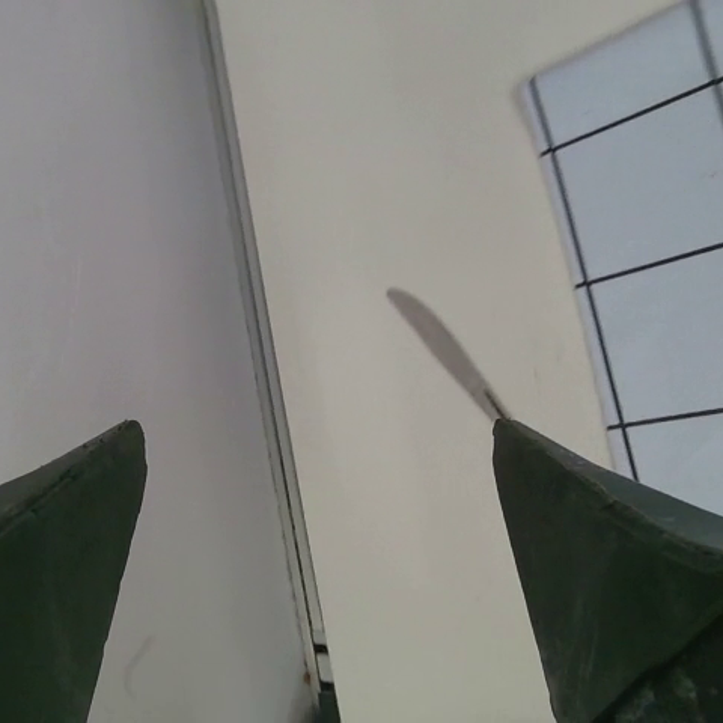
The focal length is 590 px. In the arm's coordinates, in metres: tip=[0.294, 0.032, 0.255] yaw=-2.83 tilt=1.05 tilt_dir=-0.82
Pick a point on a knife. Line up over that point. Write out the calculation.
Knife: pixel (428, 324)
Going straight down, the gripper lands at: (564, 401)
Error right in the image ~ -0.087 m
Error up in the image ~ 0.050 m
Image right, in the arm's axes = (cos(yaw), sin(yaw)) = (cos(-2.83), sin(-2.83)) = (-0.952, -0.307)
Image up, in the arm's axes = (-sin(yaw), cos(yaw)) = (0.307, -0.952)
Move = error right * image right + error up * image up = -0.087 * (-0.952, -0.307) + 0.050 * (0.307, -0.952) = (0.098, -0.021) m
Goal = tip + move = (0.294, 0.032) + (0.098, -0.021) = (0.392, 0.011) m
Length of the move = sqrt(0.098**2 + (-0.021)**2) = 0.100 m
Lined up before moving (within 0.02 m)? 0.100 >= 0.02, so no
